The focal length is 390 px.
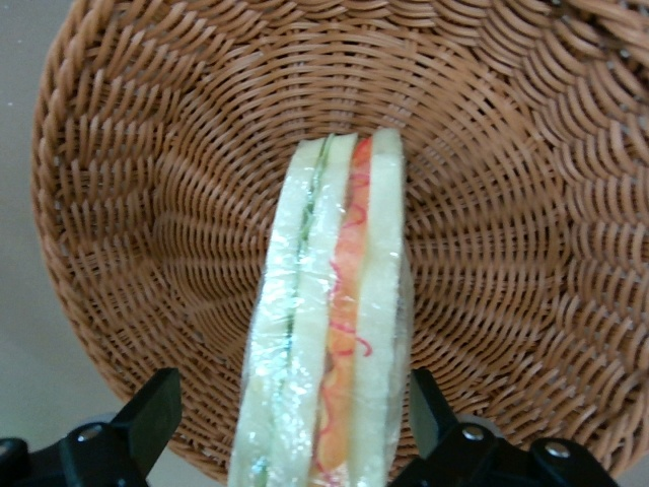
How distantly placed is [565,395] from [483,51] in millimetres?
154

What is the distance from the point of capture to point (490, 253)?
18.5 cm

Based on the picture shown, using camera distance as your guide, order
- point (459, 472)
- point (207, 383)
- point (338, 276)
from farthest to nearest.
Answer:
point (207, 383)
point (338, 276)
point (459, 472)

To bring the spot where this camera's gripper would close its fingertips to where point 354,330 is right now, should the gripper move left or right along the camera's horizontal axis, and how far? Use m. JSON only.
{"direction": "right", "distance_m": 0.020}

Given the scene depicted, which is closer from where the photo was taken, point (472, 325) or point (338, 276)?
point (338, 276)

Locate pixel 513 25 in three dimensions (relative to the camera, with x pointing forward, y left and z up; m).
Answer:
(0.135, -0.064, 0.077)

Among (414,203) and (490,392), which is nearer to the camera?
(414,203)

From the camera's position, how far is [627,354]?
0.154 meters

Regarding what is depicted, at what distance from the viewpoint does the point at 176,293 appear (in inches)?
9.61

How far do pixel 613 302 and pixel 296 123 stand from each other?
0.158 meters

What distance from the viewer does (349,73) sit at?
174 mm

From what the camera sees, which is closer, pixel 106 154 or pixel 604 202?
pixel 604 202

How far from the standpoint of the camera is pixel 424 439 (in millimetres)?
124

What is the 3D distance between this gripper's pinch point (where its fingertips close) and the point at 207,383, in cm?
10.6

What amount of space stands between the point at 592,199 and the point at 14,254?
0.357 metres

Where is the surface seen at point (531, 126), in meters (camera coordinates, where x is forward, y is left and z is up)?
(0.164, -0.086, 0.051)

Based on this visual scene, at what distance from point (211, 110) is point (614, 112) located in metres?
0.168

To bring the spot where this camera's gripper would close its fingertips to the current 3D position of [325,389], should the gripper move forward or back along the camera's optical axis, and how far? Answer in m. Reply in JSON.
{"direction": "back", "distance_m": 0.046}

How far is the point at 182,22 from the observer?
16.5cm

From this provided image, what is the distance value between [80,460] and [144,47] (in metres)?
0.158

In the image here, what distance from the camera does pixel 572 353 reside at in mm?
178

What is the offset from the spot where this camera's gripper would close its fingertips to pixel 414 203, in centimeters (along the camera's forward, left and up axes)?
(2.4, -5.3, 7.4)

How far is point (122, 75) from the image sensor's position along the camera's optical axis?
0.175 m

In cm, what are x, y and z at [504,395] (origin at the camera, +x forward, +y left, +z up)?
(20.3, -9.2, -7.6)

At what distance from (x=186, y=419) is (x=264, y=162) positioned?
15.8 centimetres

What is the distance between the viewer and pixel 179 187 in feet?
0.705

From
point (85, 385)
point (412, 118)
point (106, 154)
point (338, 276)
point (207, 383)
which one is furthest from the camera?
point (85, 385)
